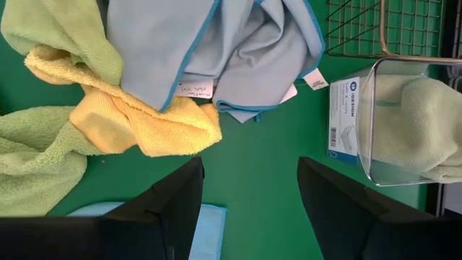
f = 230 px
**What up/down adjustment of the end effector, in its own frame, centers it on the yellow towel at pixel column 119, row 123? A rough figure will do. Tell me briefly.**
The gripper should go 3 cm down.

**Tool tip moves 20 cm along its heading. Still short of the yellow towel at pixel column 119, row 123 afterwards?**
no

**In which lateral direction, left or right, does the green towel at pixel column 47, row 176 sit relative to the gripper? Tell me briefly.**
left

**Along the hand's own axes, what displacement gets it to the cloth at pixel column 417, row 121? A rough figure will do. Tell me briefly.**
You'd move 24 cm right, 4 cm down and 20 cm forward.

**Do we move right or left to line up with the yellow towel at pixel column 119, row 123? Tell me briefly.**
Pretty sure it's left.

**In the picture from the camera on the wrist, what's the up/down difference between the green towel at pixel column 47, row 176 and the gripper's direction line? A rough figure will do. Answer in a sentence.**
The green towel at pixel column 47, row 176 is 8 cm down.

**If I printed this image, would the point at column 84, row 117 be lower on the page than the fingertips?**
No.

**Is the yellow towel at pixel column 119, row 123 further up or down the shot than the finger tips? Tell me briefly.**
The yellow towel at pixel column 119, row 123 is further up in the shot.

